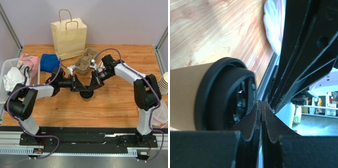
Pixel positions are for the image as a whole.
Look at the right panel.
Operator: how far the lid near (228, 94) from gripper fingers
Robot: About 42mm
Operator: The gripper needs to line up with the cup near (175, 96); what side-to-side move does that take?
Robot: 75mm left
